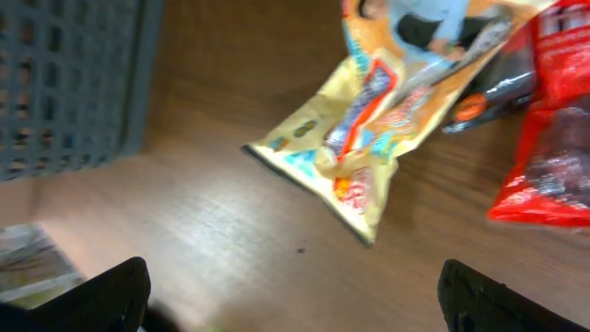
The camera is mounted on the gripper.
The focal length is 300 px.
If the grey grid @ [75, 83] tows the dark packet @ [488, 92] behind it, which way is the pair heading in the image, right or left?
left
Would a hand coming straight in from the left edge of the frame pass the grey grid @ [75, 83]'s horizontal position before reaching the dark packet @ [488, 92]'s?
yes
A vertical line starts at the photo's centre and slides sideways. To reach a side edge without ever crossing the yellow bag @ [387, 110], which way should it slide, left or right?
left
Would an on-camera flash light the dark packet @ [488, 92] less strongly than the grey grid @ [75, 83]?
no
